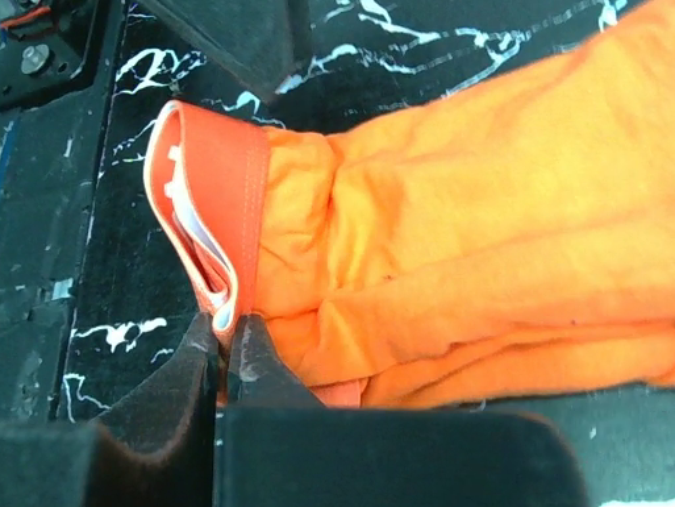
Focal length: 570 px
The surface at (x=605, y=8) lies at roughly 196 mm from the camera.
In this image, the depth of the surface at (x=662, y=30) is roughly 158 mm.
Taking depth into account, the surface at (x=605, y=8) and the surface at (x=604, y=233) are 98 mm apart.
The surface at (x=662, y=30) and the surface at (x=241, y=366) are 138 mm apart.
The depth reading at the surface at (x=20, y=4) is 318 mm.
